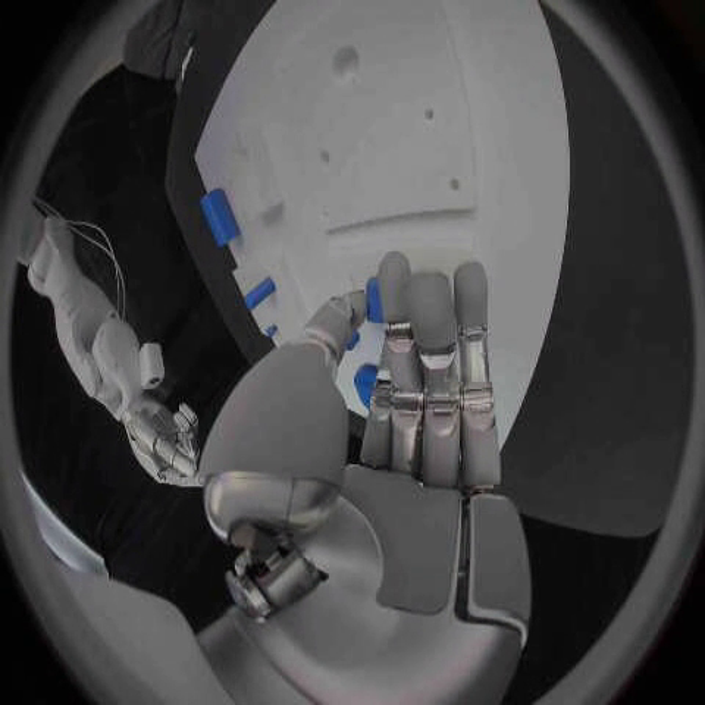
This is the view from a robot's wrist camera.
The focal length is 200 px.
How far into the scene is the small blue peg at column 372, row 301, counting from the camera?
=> It's about 12.9 cm away.
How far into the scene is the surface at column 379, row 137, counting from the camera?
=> It's about 8.3 cm away.
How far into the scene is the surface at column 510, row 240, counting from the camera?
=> It's about 8.2 cm away.
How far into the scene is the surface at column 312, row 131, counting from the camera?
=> It's about 10.0 cm away.
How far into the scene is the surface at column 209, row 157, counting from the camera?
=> It's about 17.2 cm away.
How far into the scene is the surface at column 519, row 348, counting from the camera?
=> It's about 10.9 cm away.
